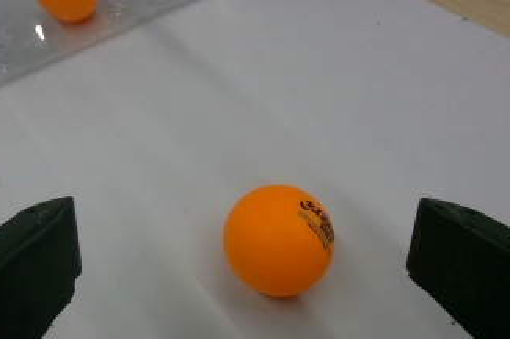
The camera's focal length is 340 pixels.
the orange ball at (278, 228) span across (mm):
37
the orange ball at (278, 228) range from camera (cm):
11
